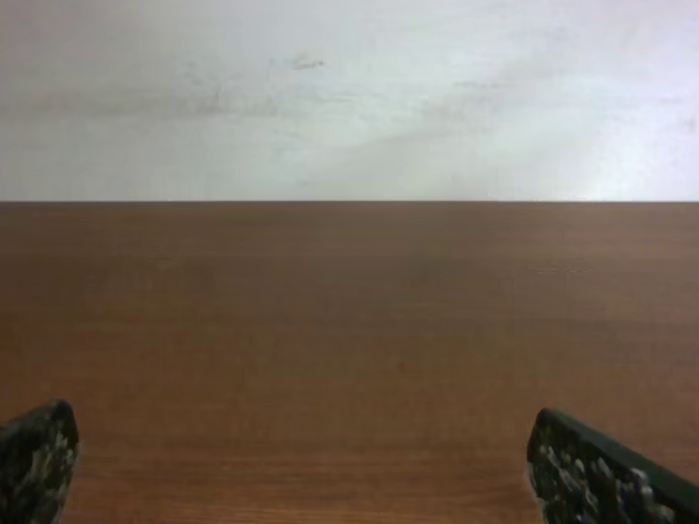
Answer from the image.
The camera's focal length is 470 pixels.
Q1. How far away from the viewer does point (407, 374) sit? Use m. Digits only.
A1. 0.351

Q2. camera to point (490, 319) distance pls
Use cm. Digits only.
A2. 41.2

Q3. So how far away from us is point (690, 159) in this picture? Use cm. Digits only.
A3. 61.0

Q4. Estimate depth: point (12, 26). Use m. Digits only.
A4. 0.513

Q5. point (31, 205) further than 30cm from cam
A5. yes

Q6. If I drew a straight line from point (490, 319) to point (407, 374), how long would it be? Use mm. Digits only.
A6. 104

